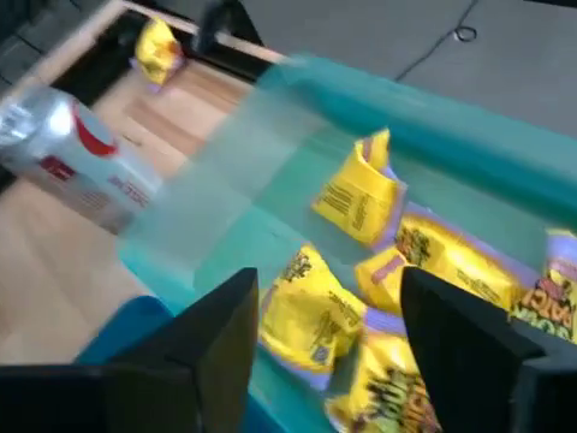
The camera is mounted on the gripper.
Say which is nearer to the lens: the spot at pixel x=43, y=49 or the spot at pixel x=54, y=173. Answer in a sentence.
The spot at pixel x=54, y=173 is closest.
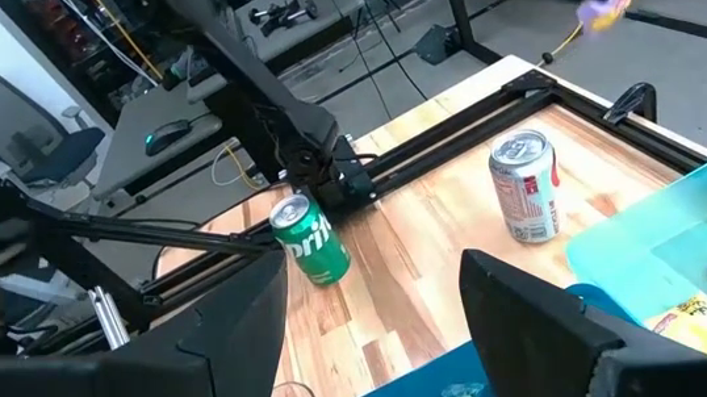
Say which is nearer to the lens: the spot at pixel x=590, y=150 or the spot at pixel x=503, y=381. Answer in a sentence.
The spot at pixel x=503, y=381 is closest.
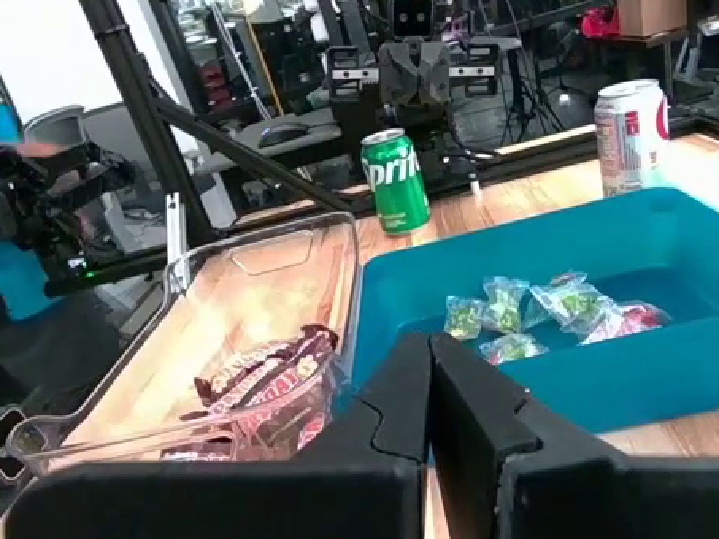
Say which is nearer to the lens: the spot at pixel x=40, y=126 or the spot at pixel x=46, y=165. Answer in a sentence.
The spot at pixel x=46, y=165 is closest.
